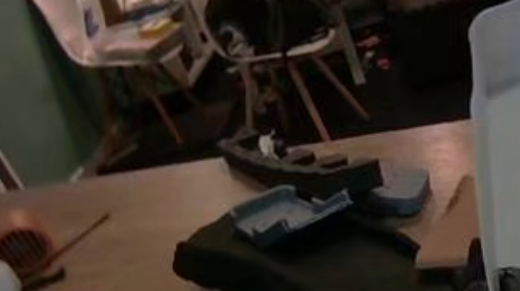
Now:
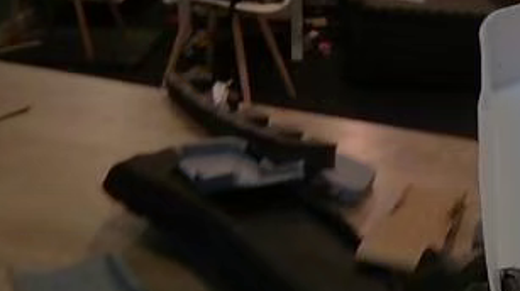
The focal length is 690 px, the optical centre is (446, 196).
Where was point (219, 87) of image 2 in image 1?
[264, 140]
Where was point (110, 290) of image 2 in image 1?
out of view
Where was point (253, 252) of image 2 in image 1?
out of view
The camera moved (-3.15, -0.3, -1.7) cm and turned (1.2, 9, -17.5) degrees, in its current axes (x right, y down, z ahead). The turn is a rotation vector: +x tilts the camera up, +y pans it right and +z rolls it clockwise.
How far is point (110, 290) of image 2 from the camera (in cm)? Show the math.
Same point in image 1: out of view, so can't triangulate
Estimated depth ~ 33.4 cm
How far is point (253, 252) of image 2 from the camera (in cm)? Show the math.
Same point in image 1: out of view, so can't triangulate
Estimated depth ~ 31.9 cm
